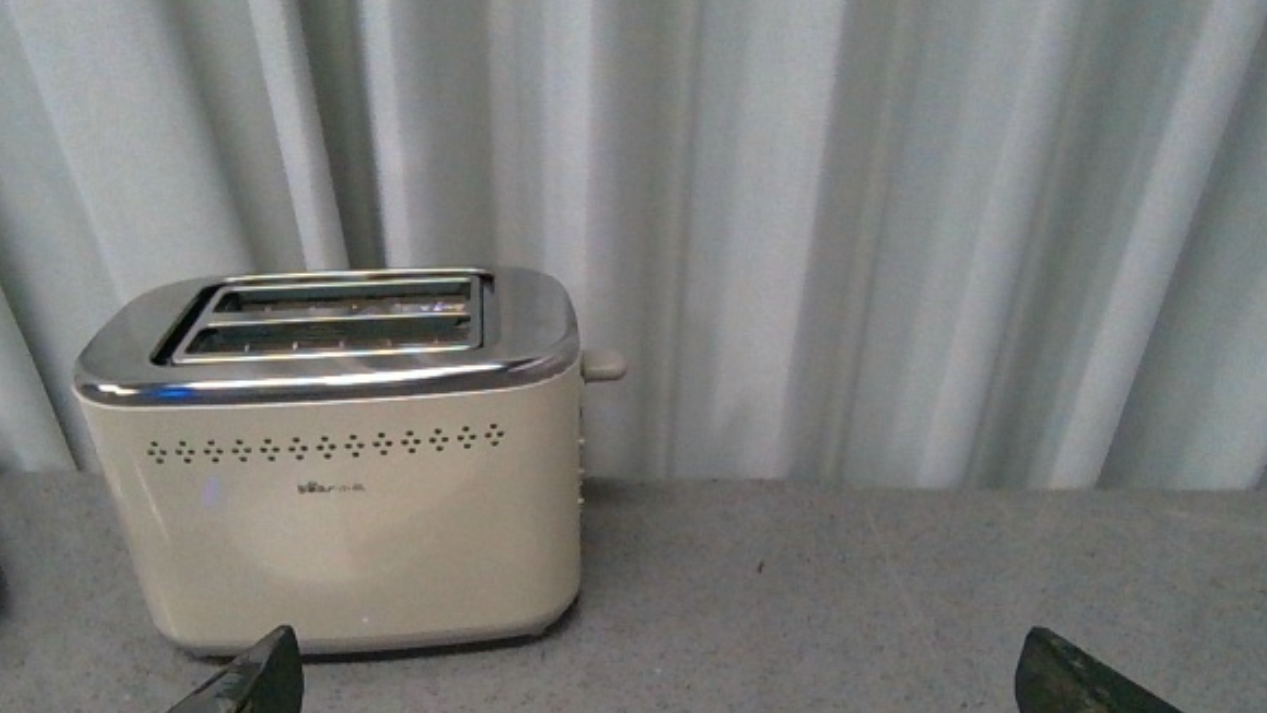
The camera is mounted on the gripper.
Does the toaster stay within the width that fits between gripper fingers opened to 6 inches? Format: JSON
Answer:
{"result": false}
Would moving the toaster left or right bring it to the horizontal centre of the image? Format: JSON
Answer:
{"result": "right"}
